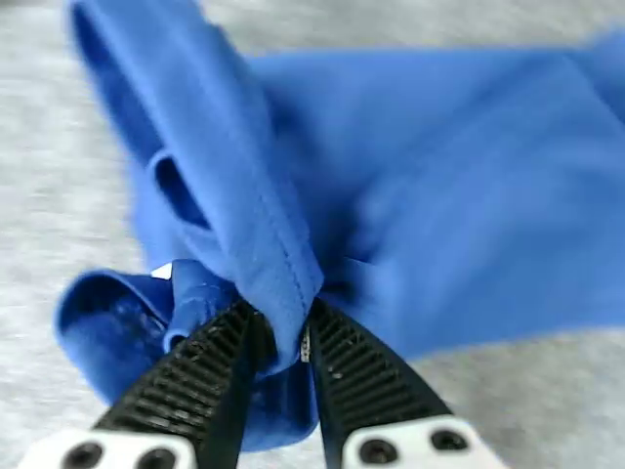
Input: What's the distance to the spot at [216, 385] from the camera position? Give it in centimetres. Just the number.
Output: 9.2
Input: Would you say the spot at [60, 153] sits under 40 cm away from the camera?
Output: Yes
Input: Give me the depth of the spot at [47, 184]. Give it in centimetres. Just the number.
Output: 17.9
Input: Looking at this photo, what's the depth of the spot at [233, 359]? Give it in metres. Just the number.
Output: 0.099
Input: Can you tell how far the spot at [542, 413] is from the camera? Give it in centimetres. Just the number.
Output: 20.9
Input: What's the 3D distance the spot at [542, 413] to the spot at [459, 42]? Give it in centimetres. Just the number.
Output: 17.1
